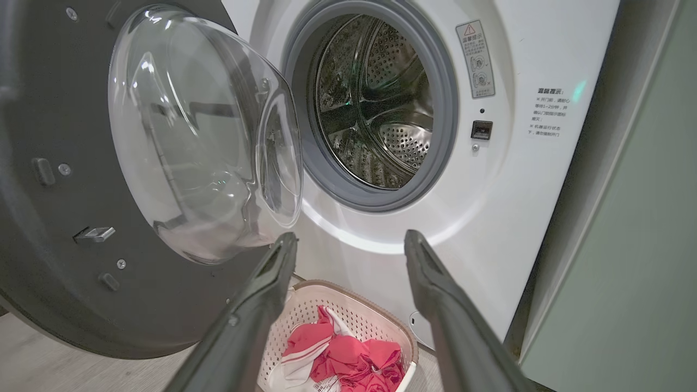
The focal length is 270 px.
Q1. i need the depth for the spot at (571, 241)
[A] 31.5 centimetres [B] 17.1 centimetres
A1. [A]

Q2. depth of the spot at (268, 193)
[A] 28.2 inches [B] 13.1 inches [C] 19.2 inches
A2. [B]

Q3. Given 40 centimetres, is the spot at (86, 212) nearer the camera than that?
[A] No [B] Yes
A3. [B]

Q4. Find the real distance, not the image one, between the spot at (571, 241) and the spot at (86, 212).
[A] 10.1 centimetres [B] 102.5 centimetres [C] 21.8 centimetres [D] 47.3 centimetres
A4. [D]

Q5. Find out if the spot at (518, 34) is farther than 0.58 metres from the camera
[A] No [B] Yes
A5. [A]

